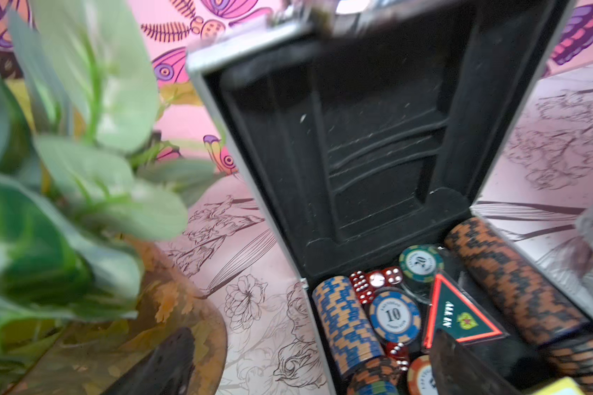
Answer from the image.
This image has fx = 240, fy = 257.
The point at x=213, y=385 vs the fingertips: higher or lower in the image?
lower
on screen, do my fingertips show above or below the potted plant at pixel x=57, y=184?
below
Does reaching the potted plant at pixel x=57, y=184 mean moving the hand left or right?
left
